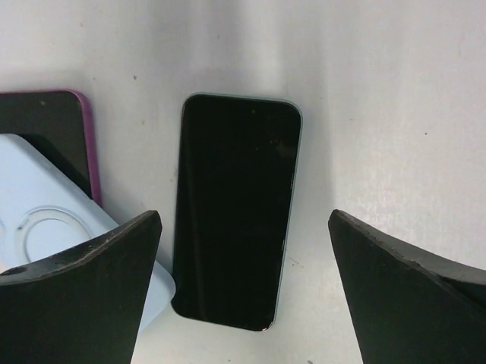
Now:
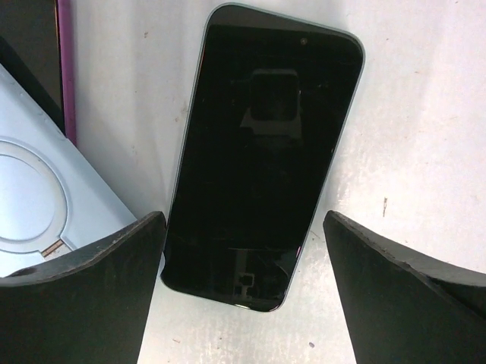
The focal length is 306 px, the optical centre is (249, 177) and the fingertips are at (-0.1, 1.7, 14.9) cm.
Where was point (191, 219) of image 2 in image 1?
[190, 255]
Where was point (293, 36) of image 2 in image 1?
[245, 109]
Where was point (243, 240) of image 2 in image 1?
[232, 268]
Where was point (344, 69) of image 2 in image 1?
[287, 126]
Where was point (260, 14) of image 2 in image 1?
[219, 97]
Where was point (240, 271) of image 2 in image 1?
[234, 296]
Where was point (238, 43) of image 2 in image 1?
[206, 120]
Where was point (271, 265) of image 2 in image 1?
[258, 288]
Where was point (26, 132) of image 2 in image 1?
[62, 200]
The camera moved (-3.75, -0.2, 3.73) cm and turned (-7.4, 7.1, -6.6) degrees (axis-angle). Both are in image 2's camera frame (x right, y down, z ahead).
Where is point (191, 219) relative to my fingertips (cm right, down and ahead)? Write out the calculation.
In image 1: (190, 255)
Lens distortion: small
Without the rotation = (190, 255) rotated by (7.4, -7.1, 6.6) degrees = (145, 206)
Shift in x = 145 - 191 = -46 px
Pixels from centre = 145 - 249 = -104 px
Depth = (focal length · move right - pixels from centre · move ahead) / shift = (306 · (-3.75) - (-104) · 3.73) / (-46) = (-1147.5 - (-387.92)) / (-46) = -759.58 / (-46) = 16.5 cm
Right of the camera = (x - centre x) · depth / focal length = (191 - 249) · 16.5 / 306 = -3.1 cm
Down from the camera = (y - centre y) · depth / focal length = (219 - 177) · 16.5 / 306 = 2.3 cm
Offset = (right, down, depth) - fingertips = (-3.1, 2.3, 16.5) - (-0.1, 1.7, 14.9) = (-3.0, 0.6, 1.6) cm
Between the fingers? maybe
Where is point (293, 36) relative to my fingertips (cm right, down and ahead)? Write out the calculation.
In image 1: (245, 109)
Lens distortion: small
Without the rotation = (245, 109) rotated by (7.4, -7.1, 6.6) degrees = (217, 63)
Shift in x = 217 - 293 = -76 px
Pixels from centre = 217 - 249 = -32 px
Depth = (focal length · move right - pixels from centre · move ahead) / shift = (306 · (-3.75) - (-32) · 3.73) / (-76) = (-1147.5 - (-119.36)) / (-76) = -1028.14 / (-76) = 13.5 cm
Right of the camera = (x - centre x) · depth / focal length = (293 - 249) · 13.5 / 306 = 1.9 cm
Down from the camera = (y - centre y) · depth / focal length = (36 - 177) · 13.5 / 306 = -6.2 cm
Offset = (right, down, depth) - fingertips = (1.9, -6.2, 13.5) - (-0.1, 1.7, 14.9) = (2.0, -7.9, -1.4) cm
Between the fingers? no
